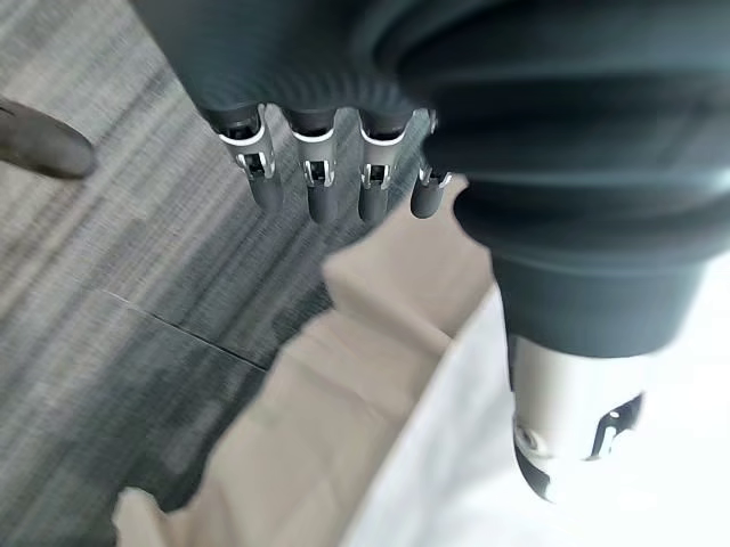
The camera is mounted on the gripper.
**Question:** I'd like the distance from the camera to the spot at (92, 488). Report lengths in millimetres. A rough figure will do. Tell me briefly.
**Answer:** 541 mm.

**Question:** Depth reading at the spot at (638, 245)? Report lengths in millimetres. A rough figure will do. Tell me briefly.
**Answer:** Close to 48 mm.

**Question:** So which is further, the spot at (100, 503) or the spot at (387, 368)? Tell me briefly.
**Answer:** The spot at (100, 503) is the farther one.

